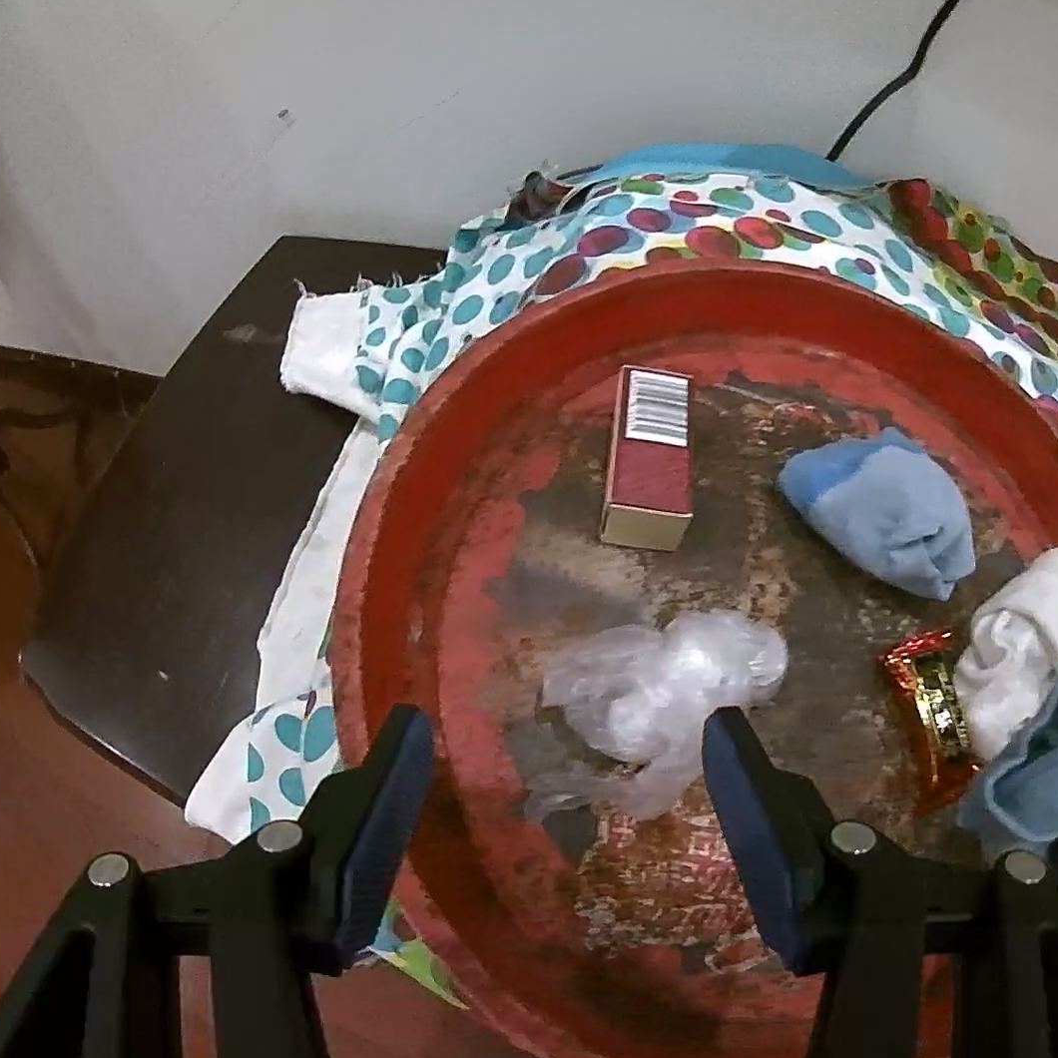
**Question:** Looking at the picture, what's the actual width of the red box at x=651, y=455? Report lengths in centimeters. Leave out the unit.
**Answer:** 2.8

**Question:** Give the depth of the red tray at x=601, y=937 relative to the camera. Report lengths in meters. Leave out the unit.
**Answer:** 0.164

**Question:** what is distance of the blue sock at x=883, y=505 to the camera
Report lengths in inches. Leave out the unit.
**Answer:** 7.6

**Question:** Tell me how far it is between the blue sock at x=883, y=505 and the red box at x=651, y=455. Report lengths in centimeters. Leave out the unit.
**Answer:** 8.4

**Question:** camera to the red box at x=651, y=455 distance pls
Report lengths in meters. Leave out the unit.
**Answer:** 0.207

